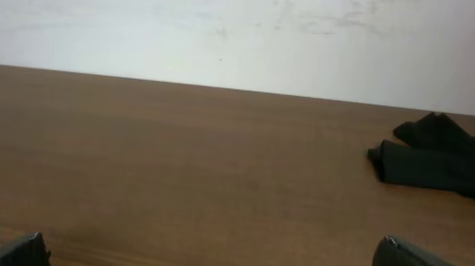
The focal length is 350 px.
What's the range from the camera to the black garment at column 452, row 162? 41.0 centimeters
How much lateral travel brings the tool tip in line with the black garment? 28.4 centimeters to the right
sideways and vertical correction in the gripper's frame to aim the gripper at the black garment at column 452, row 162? 28.4 centimeters to the right, then 14.1 centimeters down
